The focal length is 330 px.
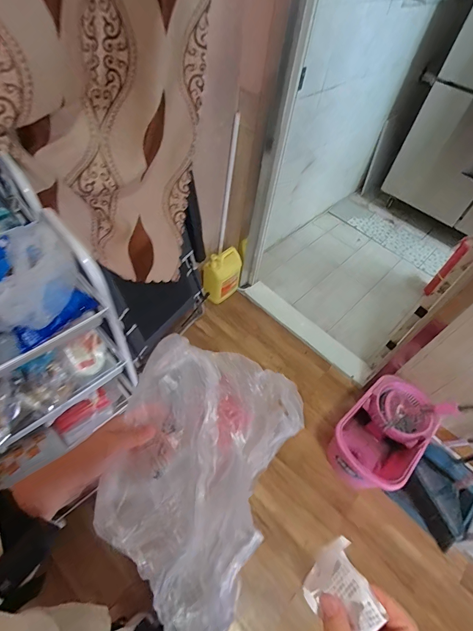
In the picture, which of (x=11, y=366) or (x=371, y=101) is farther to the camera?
(x=371, y=101)

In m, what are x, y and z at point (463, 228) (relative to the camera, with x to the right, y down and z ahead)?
(1.485, -0.567, 2.146)

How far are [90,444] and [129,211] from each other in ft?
2.49

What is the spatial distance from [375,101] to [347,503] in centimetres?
212.6

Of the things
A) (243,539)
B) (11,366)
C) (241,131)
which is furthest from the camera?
(241,131)

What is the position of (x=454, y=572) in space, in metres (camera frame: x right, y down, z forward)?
(0.781, 0.920, 1.171)

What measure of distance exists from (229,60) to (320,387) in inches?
52.16

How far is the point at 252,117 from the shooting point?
1.22 metres

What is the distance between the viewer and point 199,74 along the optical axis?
83.8cm

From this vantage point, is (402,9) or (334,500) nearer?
(334,500)

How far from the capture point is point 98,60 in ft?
2.49

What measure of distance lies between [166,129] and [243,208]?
0.67 meters

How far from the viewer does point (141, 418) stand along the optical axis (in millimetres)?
418

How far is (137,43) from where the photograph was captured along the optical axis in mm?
751

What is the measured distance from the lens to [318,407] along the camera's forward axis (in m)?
1.43

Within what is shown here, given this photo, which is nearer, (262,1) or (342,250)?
(262,1)

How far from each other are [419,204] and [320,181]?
830mm

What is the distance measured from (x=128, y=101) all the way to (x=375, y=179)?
7.486ft

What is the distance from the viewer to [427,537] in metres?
1.17

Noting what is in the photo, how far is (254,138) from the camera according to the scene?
50.09 inches

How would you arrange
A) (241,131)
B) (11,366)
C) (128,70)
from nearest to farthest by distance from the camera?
1. (11,366)
2. (128,70)
3. (241,131)

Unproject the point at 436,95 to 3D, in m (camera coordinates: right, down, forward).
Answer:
(1.200, -1.315, 1.969)

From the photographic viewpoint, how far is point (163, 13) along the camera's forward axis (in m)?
0.71
